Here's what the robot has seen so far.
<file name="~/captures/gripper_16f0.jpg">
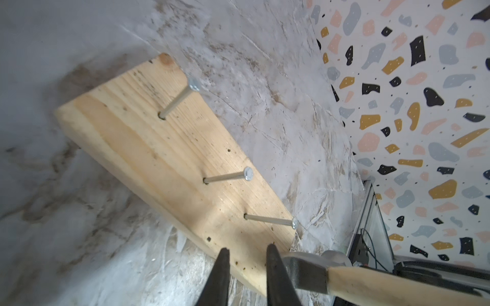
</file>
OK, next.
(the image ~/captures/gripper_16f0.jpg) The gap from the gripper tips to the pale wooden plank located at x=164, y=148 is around 7.8 cm.
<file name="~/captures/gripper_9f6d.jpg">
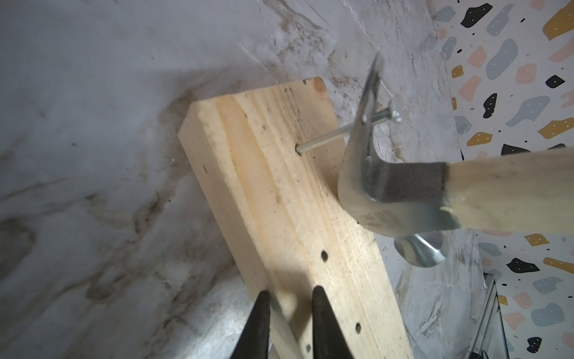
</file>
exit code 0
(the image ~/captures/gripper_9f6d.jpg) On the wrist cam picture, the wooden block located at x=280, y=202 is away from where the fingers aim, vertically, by 4.2 cm up.
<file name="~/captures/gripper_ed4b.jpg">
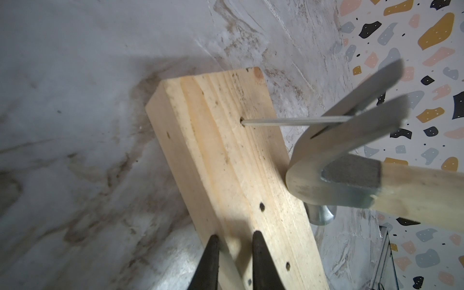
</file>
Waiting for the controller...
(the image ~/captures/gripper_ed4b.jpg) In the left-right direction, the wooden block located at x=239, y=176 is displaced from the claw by 0.6 cm to the right.
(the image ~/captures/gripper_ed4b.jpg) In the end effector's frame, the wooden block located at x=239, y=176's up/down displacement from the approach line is 3.3 cm up.
